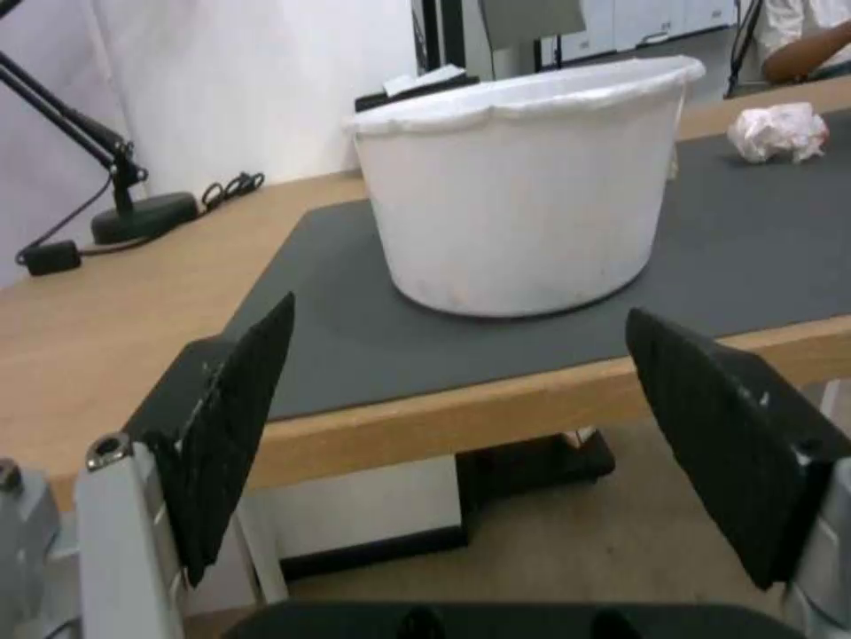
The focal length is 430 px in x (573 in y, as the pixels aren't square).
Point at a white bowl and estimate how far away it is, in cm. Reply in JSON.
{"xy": [519, 181], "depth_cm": 22.0}
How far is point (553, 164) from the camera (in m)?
0.217
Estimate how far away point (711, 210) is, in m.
0.352
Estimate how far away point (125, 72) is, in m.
0.759
